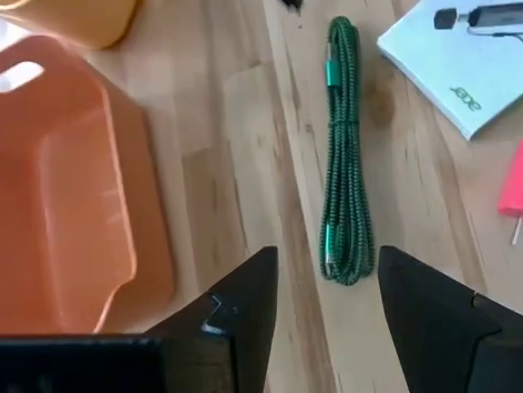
- In the picture, is moving to the white Acer box at column 475, row 49 from the centre a move towards or away from the right edge?
- Towards.
- Should the camera swing left or right to carry the white Acer box at column 475, row 49 away from the centre of the view?
- Left.
